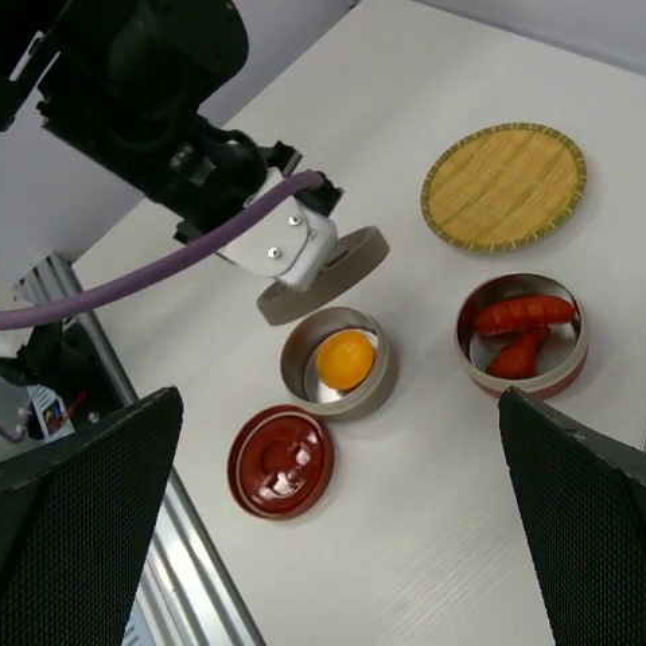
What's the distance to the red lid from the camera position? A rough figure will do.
21 inches
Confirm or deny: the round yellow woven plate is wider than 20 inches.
no
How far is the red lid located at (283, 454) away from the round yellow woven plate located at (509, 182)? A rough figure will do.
15 inches
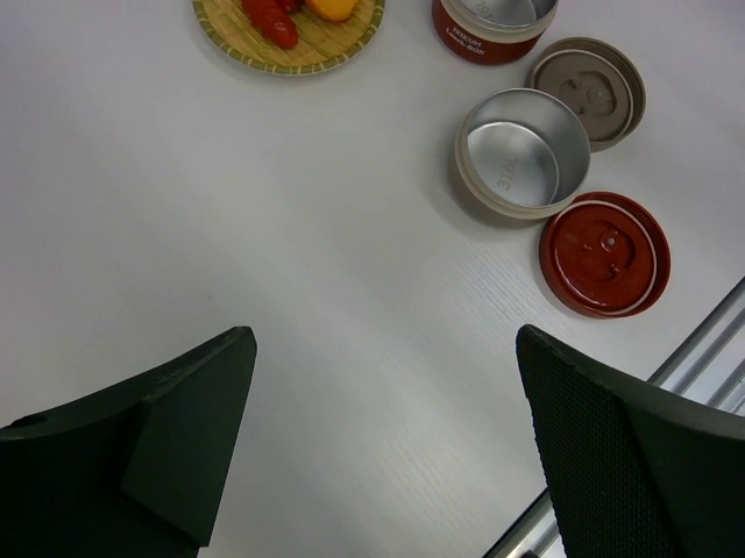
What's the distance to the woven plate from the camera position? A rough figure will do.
17 inches
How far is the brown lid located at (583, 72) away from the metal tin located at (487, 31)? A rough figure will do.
5 inches
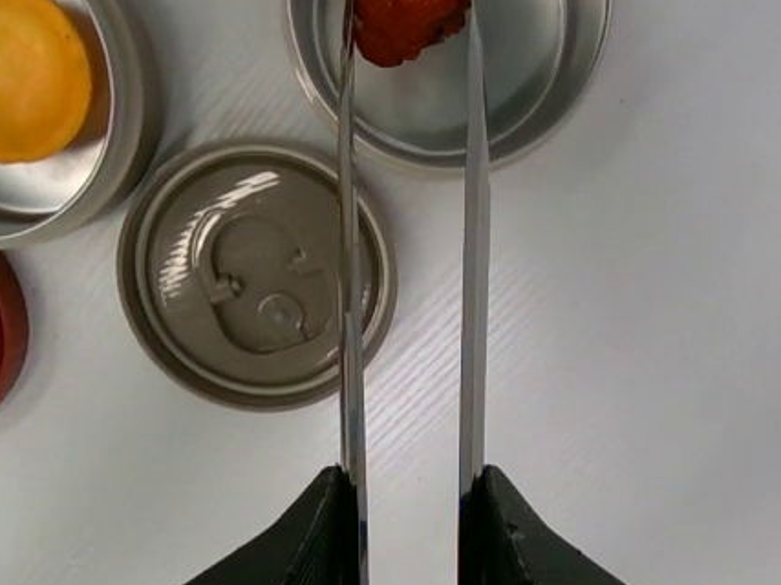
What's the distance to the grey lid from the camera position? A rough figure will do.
12 inches
